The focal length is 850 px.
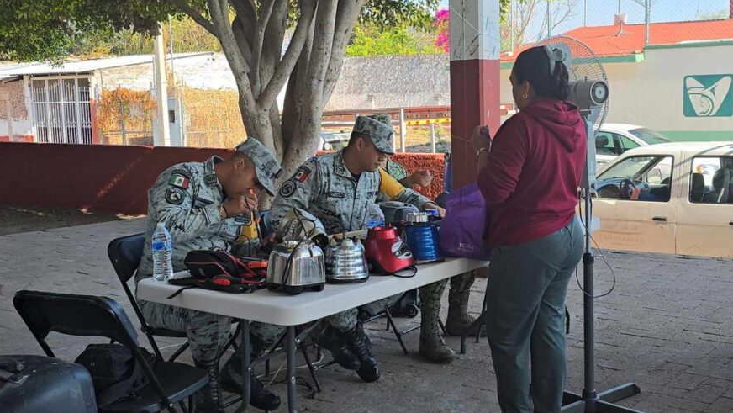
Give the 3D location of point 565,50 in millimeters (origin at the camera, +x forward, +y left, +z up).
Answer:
(4024, -953, 745)

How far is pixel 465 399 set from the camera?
439 cm

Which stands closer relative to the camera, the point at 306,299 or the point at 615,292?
the point at 306,299

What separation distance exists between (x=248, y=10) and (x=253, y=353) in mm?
6576

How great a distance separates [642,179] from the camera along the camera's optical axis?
8436mm

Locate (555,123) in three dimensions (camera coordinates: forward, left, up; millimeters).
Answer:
(3391, -761, 336)

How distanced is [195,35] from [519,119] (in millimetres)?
40780

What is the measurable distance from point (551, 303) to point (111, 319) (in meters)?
1.77

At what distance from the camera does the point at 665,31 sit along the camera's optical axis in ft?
58.5

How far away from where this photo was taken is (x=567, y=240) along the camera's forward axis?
3445 mm

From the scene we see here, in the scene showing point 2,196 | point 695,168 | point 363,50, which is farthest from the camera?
point 363,50

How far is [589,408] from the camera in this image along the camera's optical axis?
4.14 meters

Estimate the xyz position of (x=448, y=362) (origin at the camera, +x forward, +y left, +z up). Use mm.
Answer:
(4988, -483, -921)

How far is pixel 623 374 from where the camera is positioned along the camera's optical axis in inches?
187

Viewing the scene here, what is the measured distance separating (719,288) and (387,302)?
128 inches

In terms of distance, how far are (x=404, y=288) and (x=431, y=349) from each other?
1346 millimetres

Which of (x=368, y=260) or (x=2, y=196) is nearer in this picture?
(x=368, y=260)

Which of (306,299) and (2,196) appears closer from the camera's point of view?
(306,299)

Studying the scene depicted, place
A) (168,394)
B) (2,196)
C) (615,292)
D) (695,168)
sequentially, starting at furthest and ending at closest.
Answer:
(2,196)
(695,168)
(615,292)
(168,394)

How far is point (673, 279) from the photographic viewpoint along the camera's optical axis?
706cm

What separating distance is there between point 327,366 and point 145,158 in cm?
967

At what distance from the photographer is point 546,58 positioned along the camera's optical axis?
345 cm

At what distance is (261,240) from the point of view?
451 centimetres
